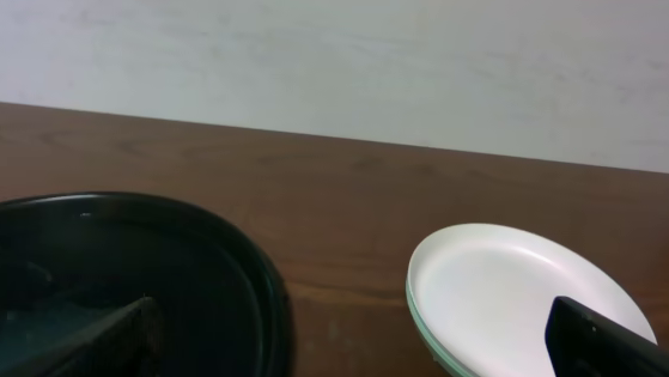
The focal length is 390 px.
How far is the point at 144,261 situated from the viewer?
0.343m

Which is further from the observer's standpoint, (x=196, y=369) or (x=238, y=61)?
(x=238, y=61)

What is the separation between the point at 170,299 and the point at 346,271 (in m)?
0.148

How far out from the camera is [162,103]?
2.030ft

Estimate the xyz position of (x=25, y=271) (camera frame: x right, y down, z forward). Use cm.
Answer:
(-25.3, 6.8, 32.5)

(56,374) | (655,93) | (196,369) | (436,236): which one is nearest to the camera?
(56,374)

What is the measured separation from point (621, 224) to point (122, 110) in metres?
0.731

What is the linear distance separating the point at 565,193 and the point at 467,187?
137 millimetres

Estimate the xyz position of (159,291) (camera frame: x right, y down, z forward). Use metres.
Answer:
(-0.140, 0.082, 0.314)

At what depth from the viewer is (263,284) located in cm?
31.4

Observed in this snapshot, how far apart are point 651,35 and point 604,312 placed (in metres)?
0.422

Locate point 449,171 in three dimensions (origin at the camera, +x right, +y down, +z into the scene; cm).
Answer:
(16.3, -2.4, 54.4)

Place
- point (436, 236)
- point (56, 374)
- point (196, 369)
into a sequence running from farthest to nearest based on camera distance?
1. point (436, 236)
2. point (196, 369)
3. point (56, 374)

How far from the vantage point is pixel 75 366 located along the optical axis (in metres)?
0.069

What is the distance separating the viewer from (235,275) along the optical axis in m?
0.333

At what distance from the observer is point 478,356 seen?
0.275 m

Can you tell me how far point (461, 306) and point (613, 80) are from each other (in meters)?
0.446

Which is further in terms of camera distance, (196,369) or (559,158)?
(559,158)

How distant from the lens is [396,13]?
522 mm

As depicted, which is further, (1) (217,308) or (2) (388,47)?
(2) (388,47)

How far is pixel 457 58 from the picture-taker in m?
0.541

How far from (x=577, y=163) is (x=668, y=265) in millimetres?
240

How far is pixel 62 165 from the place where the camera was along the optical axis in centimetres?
48.3
